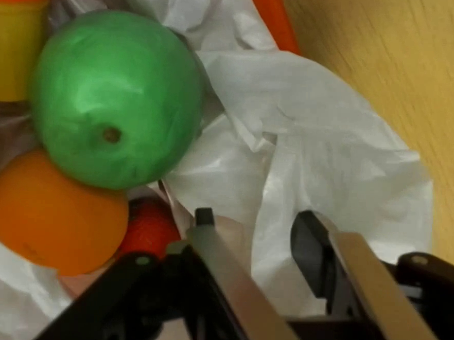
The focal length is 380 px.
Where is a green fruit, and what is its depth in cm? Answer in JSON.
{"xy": [117, 89], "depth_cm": 14.4}
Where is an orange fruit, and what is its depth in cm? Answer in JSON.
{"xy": [57, 218], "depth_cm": 18.5}
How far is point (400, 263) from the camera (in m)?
0.124
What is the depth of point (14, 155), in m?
0.210
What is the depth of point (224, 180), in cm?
19.6
